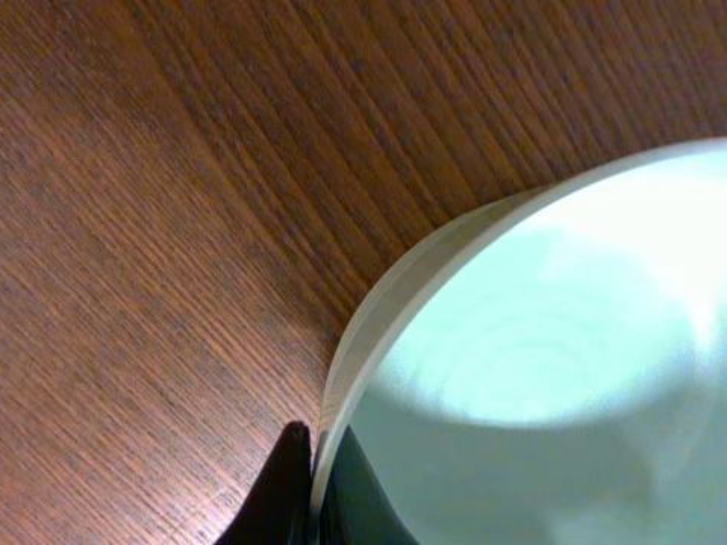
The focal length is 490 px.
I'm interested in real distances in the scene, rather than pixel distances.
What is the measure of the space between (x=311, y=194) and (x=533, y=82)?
0.169 ft

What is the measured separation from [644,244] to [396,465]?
75mm

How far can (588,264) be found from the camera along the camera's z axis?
0.11 m

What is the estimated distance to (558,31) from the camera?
102mm

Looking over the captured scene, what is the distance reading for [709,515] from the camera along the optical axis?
0.415 feet

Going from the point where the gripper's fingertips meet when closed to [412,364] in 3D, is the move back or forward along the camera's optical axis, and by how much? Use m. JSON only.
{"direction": "forward", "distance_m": 0.018}

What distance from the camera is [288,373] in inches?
4.45

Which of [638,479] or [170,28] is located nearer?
[170,28]

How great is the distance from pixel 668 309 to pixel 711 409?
1.18 inches

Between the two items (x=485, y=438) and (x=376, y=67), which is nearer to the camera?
(x=376, y=67)

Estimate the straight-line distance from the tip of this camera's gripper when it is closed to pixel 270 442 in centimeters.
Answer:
2.7

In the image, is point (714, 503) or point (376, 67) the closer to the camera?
point (376, 67)

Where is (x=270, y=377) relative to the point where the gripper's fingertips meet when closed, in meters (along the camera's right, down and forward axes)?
(-0.013, -0.010, 0.018)

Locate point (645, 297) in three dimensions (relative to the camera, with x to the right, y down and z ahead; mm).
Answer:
(65, 6, 119)

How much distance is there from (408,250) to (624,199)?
0.154 feet

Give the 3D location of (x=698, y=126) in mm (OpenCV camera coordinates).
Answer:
(73, -32, 113)

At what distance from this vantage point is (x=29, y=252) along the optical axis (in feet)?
0.32

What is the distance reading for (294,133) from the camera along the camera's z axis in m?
0.10

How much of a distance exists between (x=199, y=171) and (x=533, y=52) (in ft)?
0.24

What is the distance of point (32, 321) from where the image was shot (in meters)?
0.10

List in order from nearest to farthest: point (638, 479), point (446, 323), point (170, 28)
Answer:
point (170, 28) → point (446, 323) → point (638, 479)

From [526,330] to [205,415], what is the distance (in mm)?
77

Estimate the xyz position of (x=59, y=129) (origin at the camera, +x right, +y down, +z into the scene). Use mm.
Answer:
(-60, -28, 91)

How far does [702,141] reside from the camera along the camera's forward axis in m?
0.11

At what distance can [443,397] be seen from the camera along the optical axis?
118mm

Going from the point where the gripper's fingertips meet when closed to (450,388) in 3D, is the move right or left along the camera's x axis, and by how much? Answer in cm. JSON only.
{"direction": "right", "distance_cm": 2.9}

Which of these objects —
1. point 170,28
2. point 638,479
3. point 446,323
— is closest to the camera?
point 170,28
